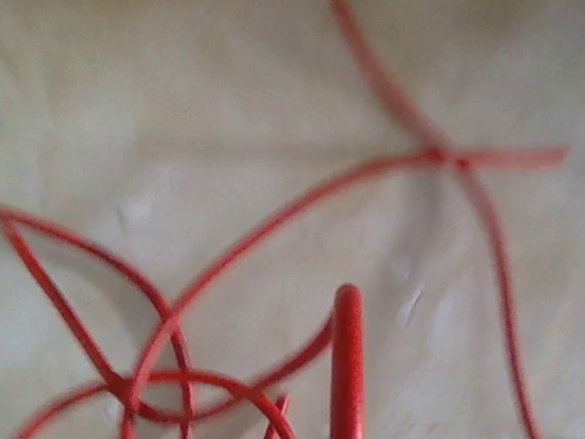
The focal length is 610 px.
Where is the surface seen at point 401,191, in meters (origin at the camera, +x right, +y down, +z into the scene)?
(0.031, -0.008, 0.172)

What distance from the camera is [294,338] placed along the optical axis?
163 mm

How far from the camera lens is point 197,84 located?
17.5 centimetres

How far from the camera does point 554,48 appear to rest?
182 millimetres

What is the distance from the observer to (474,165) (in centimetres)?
17.4

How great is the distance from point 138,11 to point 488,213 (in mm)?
113

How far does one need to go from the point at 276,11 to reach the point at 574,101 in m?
0.092

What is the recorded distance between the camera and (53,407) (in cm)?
15.7

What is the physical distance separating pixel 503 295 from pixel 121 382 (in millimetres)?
106

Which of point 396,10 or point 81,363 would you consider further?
point 396,10

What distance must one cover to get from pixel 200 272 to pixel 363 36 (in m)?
0.082

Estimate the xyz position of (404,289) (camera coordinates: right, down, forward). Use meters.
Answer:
(0.031, 0.019, 0.166)

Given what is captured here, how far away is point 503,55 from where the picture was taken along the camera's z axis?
0.181 m

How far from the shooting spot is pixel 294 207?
169 millimetres

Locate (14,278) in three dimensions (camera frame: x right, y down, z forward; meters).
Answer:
(-0.071, 0.015, 0.162)

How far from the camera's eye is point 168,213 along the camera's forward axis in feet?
0.550

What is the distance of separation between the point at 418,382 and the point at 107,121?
11.0cm

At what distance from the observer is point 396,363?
16.3cm

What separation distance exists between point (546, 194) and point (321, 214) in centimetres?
6.6
